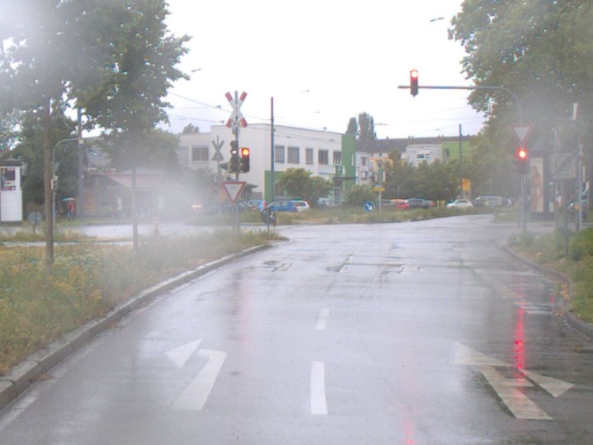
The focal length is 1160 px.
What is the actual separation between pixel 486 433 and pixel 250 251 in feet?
86.1

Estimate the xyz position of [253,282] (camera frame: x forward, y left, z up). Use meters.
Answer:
(37.11, 1.40, -1.82)

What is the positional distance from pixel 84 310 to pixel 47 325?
95.2 inches

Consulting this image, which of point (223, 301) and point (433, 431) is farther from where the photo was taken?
point (223, 301)

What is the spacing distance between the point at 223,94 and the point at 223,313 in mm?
8483

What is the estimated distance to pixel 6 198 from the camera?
75.9 meters

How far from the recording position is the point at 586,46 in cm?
7838

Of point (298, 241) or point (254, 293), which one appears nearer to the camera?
point (254, 293)

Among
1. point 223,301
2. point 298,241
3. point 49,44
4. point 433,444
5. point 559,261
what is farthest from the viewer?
point 298,241

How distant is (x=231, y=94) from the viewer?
41.8 m

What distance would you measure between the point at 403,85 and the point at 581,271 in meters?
20.4

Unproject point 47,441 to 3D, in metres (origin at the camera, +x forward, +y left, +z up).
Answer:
(7.31, 1.58, -1.33)

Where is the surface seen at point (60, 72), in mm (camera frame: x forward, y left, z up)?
(16874, 3492, 2105)

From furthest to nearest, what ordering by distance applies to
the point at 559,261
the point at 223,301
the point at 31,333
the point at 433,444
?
the point at 223,301 > the point at 559,261 > the point at 31,333 > the point at 433,444

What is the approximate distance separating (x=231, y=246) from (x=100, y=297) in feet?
58.4

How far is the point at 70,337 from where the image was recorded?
39.2 feet

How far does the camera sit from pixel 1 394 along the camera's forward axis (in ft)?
27.7

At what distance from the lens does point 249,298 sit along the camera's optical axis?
37.2 meters

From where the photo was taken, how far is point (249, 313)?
122 feet

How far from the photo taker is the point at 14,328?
35.5 ft

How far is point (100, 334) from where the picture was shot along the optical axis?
1324 centimetres

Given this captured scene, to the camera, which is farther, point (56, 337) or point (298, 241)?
point (298, 241)

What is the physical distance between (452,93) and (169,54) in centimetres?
1997
